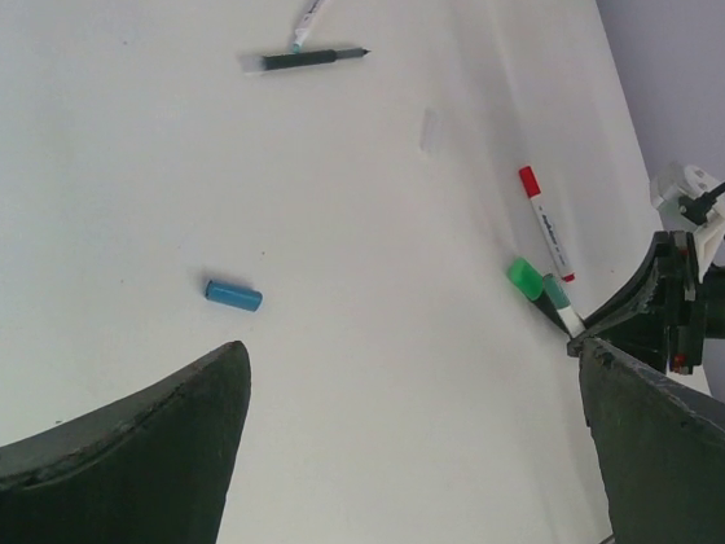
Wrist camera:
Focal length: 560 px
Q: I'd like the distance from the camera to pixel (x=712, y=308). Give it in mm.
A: Around 368 mm
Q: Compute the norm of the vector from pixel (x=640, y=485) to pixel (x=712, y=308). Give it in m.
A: Around 0.328 m
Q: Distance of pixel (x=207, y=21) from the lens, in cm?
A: Around 38.2 cm
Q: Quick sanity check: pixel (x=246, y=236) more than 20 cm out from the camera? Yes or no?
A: Yes
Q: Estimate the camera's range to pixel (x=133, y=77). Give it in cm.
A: Around 34.2 cm
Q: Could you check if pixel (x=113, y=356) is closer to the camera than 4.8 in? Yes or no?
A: No
